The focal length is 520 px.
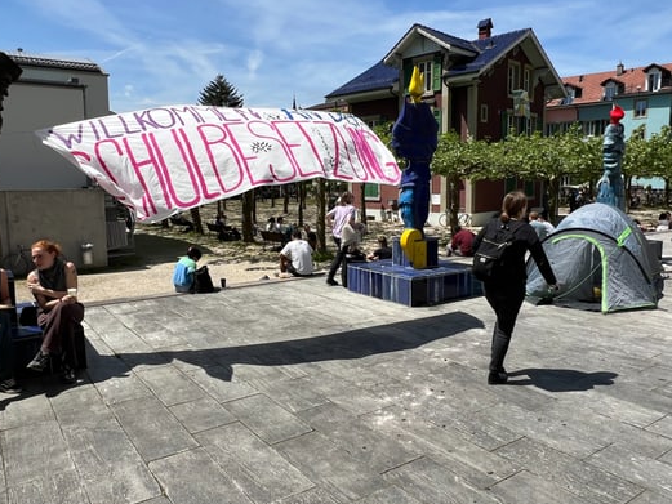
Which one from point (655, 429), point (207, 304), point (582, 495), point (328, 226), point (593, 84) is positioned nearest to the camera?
point (582, 495)

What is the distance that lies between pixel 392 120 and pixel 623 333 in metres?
22.4

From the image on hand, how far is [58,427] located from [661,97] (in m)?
52.2

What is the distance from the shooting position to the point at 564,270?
877cm

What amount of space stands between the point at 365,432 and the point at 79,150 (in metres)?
3.87

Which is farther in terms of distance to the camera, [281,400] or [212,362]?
[212,362]

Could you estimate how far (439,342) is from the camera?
676 centimetres

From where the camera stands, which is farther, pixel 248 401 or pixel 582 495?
pixel 248 401

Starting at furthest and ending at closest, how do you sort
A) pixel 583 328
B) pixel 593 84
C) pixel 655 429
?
pixel 593 84 → pixel 583 328 → pixel 655 429

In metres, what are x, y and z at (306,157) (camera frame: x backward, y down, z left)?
(-6.21, -1.13, 0.36)

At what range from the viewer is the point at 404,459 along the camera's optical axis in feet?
12.8

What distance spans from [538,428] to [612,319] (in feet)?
13.9

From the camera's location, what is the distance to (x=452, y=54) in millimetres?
25716

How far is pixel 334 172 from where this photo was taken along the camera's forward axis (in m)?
6.39

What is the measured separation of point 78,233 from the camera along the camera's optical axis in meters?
14.2

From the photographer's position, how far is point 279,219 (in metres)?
19.8

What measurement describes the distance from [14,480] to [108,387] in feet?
5.51

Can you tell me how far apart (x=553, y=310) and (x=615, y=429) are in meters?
4.25

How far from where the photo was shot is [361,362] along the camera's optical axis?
600 centimetres

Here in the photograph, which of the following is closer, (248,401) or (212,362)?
(248,401)

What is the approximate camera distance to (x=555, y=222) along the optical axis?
2042 cm

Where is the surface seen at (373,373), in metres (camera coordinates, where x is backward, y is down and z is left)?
(-5.67, 1.31, -0.40)

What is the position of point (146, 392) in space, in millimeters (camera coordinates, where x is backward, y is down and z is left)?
(-5186, 1391, 1881)
